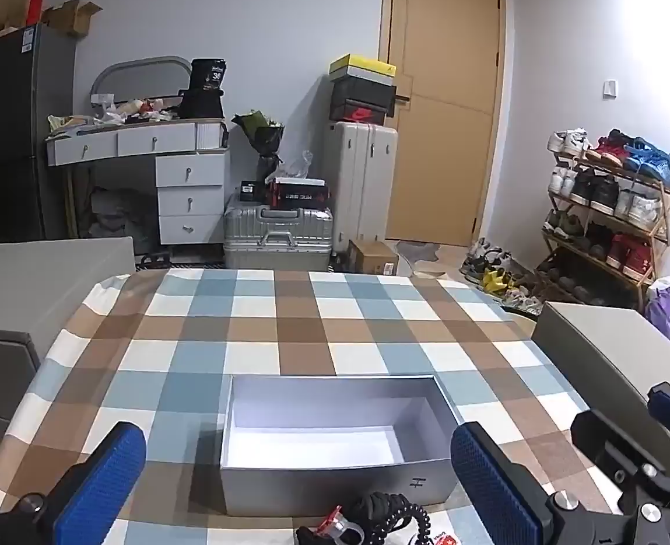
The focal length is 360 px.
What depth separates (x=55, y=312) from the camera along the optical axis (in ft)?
1.197

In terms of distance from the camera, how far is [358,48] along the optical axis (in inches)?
74.38

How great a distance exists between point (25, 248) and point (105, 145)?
1125mm

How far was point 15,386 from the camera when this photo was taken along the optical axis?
0.322 meters

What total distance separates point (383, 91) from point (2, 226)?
86.98 inches

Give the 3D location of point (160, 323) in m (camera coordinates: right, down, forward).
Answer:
(-0.235, 0.065, 0.443)

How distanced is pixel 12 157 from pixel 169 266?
1.129 m

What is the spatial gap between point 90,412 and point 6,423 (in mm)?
298

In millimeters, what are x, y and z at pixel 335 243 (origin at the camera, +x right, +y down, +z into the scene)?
(4, -148, 1811)

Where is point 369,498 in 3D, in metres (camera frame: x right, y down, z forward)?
(0.026, 0.144, 0.198)

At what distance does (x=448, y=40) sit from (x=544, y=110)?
0.752m

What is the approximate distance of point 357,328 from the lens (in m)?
0.495

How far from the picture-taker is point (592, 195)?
4.074ft

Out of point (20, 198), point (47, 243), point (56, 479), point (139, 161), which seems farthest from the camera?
point (139, 161)

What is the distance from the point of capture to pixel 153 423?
0.931 feet

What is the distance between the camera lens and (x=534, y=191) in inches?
79.16

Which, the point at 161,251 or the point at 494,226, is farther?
the point at 494,226

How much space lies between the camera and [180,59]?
5.397 ft

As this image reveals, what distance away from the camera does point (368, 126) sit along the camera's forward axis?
1636 mm

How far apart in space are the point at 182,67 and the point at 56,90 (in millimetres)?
749

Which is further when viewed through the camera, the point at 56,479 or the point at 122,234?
the point at 122,234

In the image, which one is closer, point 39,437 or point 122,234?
point 39,437

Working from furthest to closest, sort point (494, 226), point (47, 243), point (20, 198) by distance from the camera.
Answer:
point (494, 226)
point (20, 198)
point (47, 243)
